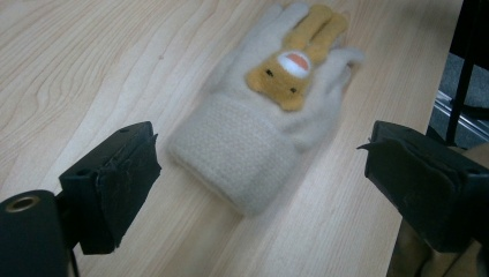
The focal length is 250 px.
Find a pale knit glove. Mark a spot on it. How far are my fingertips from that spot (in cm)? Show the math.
Where the fingertips would meet: at (267, 152), depth ≈ 11.2 cm
Pale knit glove: at (240, 142), depth ≈ 15.4 cm
Ahead = object depth - fingertip depth = 15.4 - 11.2 = 4.2 cm
Right of the fingertips ≈ -1.2 cm
Down from the fingertips ≈ -0.4 cm
Total distance = sqrt(ahead^2 + right^2 + down^2) = sqrt(4.2^2 + (-1.2)^2 + (-0.4)^2) = 4.4 cm
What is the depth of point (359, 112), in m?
0.221
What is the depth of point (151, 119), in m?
0.186
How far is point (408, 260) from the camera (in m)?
0.209
